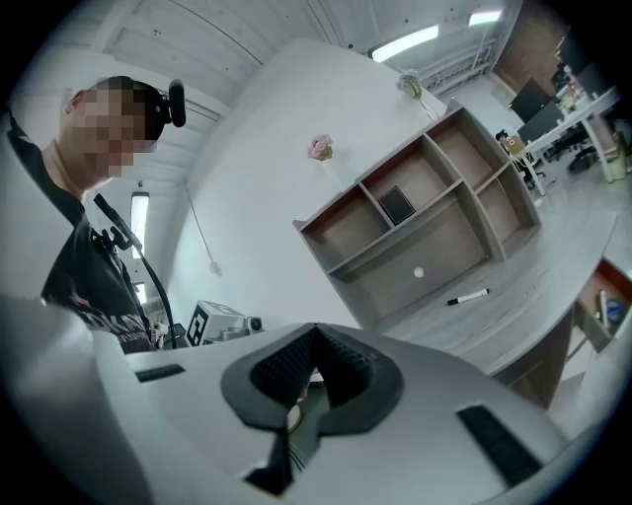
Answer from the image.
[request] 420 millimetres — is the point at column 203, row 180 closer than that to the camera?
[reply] no
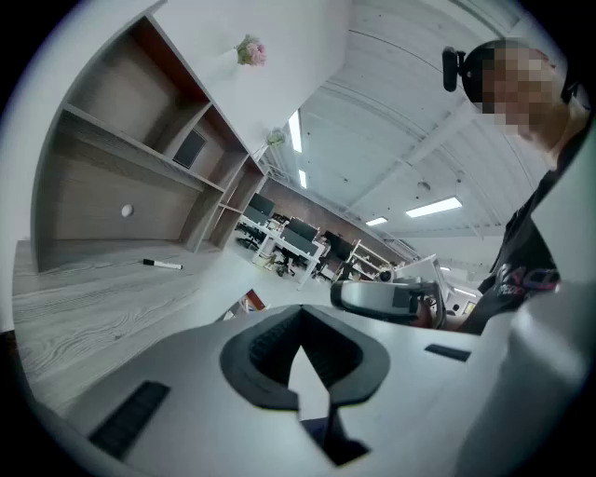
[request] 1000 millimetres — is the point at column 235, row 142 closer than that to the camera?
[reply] yes
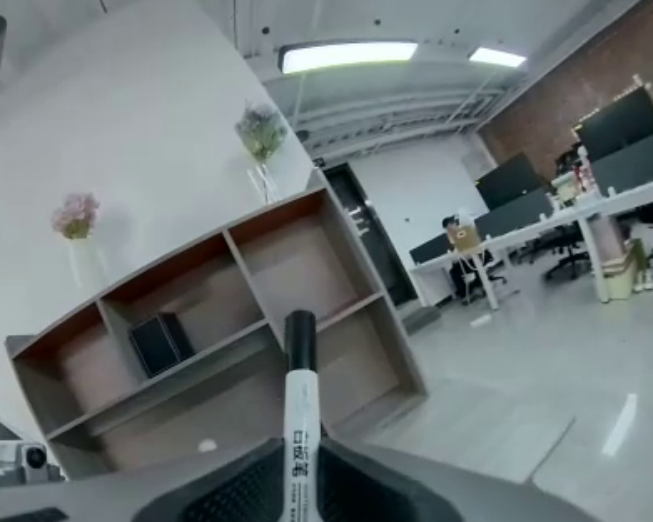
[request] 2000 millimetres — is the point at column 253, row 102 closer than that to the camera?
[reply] yes
